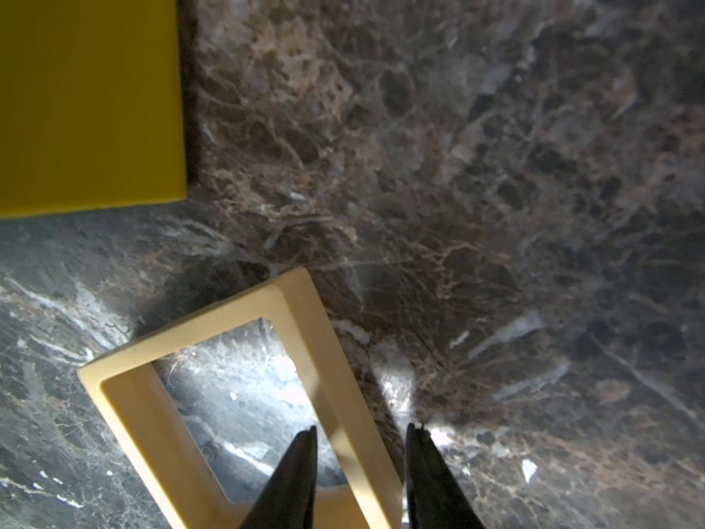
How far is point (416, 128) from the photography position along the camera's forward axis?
8.0 centimetres

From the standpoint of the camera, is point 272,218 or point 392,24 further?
point 272,218

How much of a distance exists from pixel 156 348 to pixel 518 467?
0.408ft

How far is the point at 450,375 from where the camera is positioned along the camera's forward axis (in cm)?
9.5

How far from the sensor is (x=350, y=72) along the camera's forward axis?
0.08 meters

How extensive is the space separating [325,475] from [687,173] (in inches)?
5.62

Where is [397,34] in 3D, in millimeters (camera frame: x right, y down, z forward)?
(12, -54, 76)

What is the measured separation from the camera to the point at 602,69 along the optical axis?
2.70 inches

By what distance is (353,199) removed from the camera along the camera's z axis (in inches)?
3.50

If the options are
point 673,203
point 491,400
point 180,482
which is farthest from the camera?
point 180,482

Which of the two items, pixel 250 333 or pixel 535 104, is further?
pixel 250 333

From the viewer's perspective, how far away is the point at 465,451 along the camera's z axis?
0.10 metres

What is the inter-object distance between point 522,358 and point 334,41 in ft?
0.33

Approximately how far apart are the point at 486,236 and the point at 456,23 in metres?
0.05

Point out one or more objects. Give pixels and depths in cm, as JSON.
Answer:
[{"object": "yellow box", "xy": [305, 303], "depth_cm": 8.9}]

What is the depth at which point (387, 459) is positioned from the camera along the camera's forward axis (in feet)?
0.35

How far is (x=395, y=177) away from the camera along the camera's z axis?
0.09 meters

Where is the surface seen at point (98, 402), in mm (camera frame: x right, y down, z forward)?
(-91, 47, 107)
